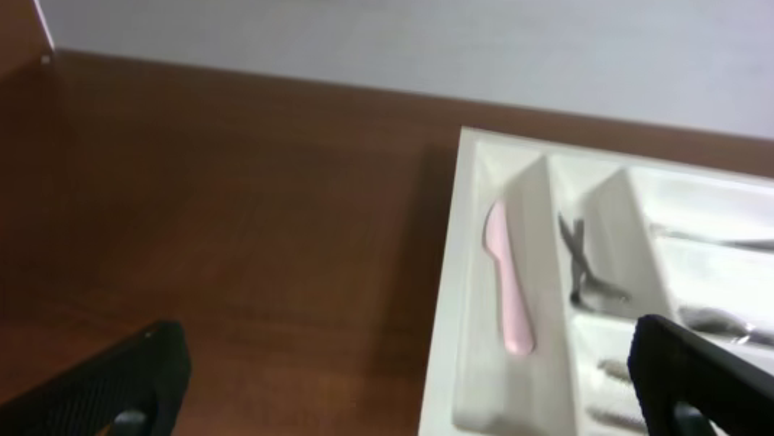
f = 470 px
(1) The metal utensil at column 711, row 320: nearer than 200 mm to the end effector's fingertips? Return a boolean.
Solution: false
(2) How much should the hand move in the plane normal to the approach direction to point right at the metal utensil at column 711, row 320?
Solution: Right by 253 mm, down by 212 mm.
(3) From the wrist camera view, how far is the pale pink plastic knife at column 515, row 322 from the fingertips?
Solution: About 313 mm.
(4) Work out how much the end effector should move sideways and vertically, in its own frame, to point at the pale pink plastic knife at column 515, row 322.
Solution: Right by 84 mm, down by 204 mm.
